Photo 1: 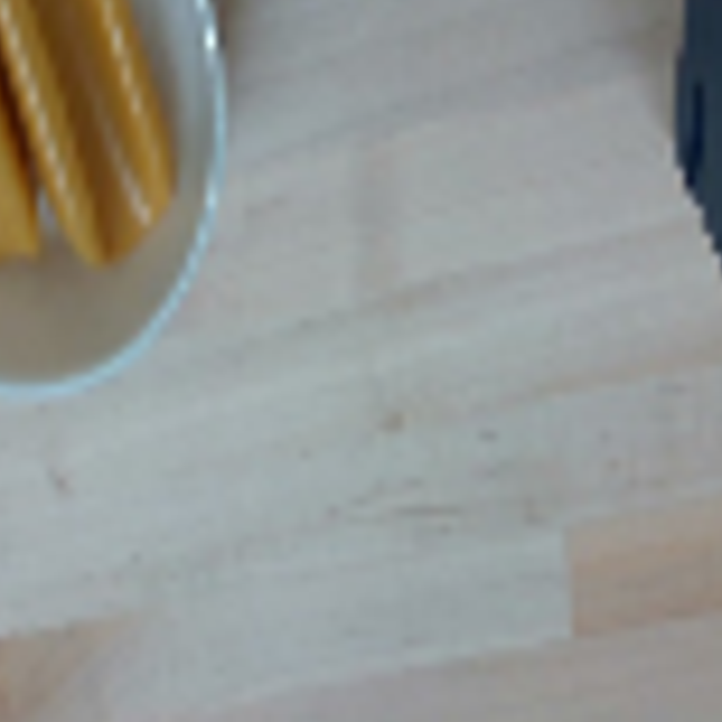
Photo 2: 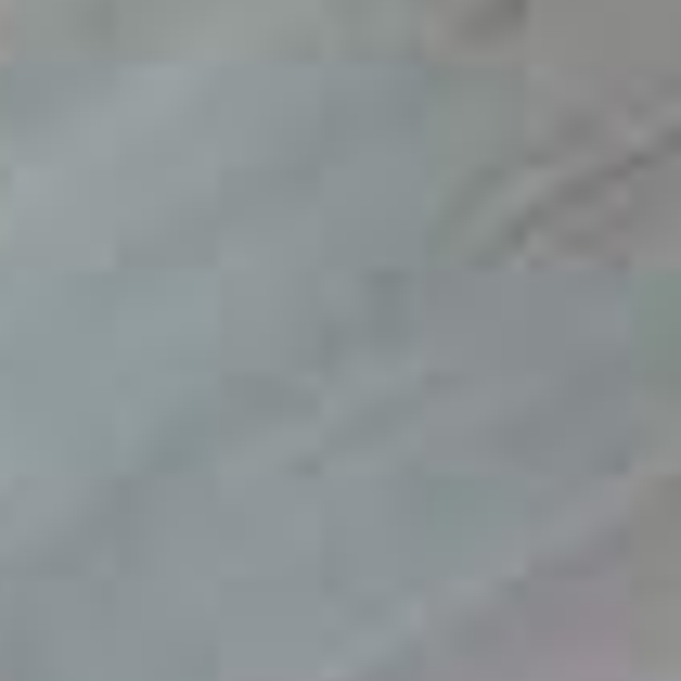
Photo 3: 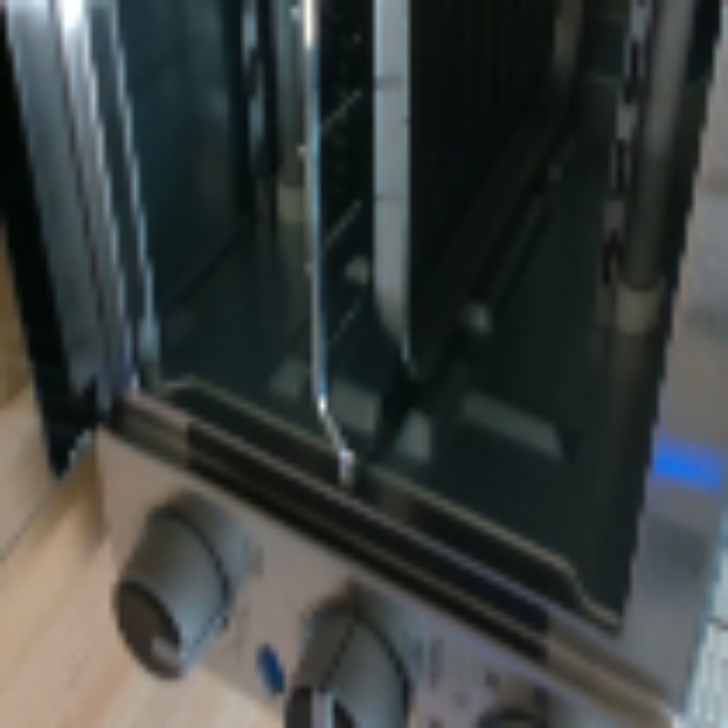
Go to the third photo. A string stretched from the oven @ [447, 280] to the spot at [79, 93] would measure 12.8 centimetres.
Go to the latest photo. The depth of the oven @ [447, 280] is 30.1 centimetres.
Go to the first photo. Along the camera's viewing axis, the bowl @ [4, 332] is 31.1 centimetres out.
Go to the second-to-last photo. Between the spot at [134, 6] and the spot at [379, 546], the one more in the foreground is the spot at [134, 6].
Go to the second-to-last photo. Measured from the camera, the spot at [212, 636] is 23.7 centimetres away.
